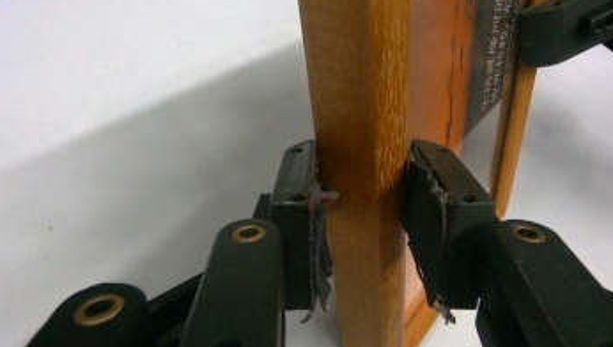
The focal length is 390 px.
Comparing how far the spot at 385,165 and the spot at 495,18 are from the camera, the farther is the spot at 495,18.
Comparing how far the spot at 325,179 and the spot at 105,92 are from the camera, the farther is the spot at 105,92.
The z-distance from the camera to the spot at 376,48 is 7 cm.
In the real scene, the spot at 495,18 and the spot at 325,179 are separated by 9 cm, point to point.
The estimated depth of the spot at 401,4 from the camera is 7 cm.
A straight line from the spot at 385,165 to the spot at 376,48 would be 3 cm long.
